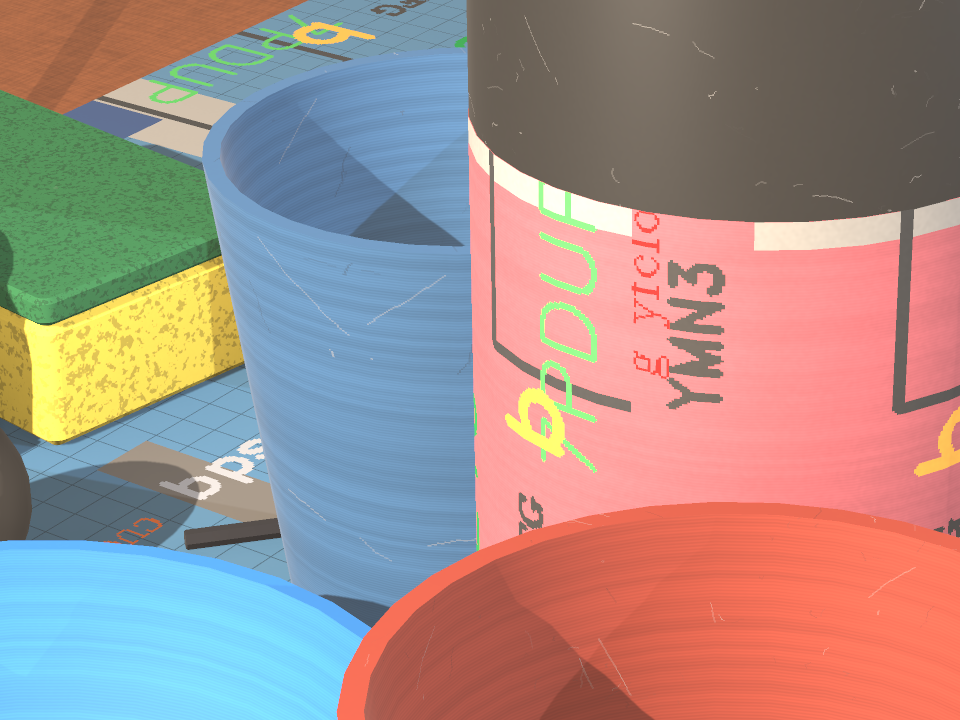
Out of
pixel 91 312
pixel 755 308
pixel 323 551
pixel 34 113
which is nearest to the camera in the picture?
pixel 755 308

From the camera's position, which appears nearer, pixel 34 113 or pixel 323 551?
pixel 323 551

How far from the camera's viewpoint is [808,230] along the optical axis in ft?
1.237

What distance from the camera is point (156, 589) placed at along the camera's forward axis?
1.670 feet

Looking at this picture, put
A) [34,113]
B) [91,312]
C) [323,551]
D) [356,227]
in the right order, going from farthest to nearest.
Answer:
[34,113], [91,312], [356,227], [323,551]

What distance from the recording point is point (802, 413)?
38.8cm

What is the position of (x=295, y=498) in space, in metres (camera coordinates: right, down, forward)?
(-0.031, 0.024, 0.539)

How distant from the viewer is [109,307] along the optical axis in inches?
25.44

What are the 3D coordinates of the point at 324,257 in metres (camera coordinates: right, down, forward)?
(-0.025, -0.016, 0.500)

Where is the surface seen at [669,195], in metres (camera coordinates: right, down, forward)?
(0.023, -0.020, 0.378)

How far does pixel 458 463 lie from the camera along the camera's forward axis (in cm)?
51.5

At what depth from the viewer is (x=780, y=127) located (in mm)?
371

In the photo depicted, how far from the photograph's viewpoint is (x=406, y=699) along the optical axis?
366 mm

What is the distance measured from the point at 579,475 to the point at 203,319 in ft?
0.899

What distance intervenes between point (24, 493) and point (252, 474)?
6.6 cm

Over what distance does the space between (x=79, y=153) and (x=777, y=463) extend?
0.339 m

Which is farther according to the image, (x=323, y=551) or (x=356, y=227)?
(x=356, y=227)

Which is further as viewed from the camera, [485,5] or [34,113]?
[34,113]

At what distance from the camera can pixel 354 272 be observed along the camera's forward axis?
49.9 centimetres

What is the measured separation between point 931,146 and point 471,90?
62 millimetres

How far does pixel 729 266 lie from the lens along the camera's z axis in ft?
1.246

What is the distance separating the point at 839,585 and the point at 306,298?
0.146 m

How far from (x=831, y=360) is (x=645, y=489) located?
0.097ft
